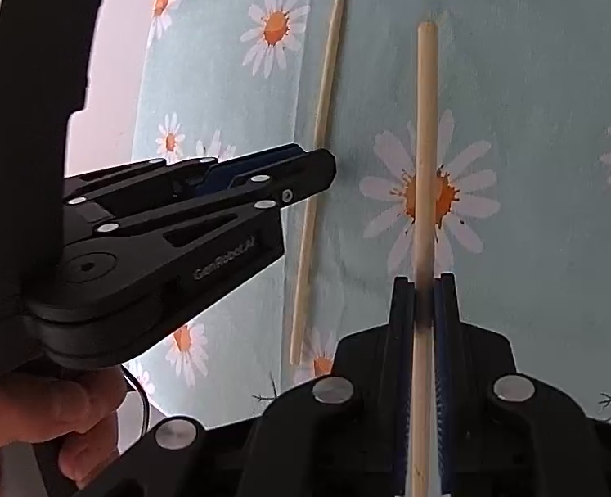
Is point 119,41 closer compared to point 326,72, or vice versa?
point 326,72

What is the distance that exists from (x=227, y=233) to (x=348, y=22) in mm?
136

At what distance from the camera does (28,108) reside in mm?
107

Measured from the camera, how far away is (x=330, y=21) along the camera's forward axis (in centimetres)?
23.1

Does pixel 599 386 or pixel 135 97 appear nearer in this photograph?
pixel 599 386

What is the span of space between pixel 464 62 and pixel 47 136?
156mm

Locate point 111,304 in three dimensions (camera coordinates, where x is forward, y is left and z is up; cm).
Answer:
(11.8, 4.8, -1.5)

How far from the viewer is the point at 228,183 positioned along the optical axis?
8.16 inches

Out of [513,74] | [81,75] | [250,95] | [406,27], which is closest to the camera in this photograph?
[81,75]

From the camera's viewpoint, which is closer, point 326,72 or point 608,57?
point 608,57

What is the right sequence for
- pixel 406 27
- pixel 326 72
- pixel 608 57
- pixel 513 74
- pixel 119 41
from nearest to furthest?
1. pixel 608 57
2. pixel 513 74
3. pixel 406 27
4. pixel 326 72
5. pixel 119 41

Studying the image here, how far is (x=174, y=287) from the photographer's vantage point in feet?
0.44

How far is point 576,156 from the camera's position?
0.16m

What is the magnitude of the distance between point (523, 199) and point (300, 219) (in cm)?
11.5

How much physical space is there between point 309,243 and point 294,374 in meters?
0.07

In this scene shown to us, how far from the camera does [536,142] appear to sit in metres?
0.17

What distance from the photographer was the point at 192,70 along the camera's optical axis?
12.47 inches

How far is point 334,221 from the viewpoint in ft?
0.78

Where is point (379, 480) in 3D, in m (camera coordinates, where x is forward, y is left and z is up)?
(0.071, -0.009, -0.036)

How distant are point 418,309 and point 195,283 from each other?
0.199 ft

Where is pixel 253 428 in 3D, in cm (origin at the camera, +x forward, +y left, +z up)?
(8.3, 1.0, -3.1)

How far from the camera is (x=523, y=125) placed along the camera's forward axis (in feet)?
0.56

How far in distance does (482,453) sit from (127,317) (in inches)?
3.52
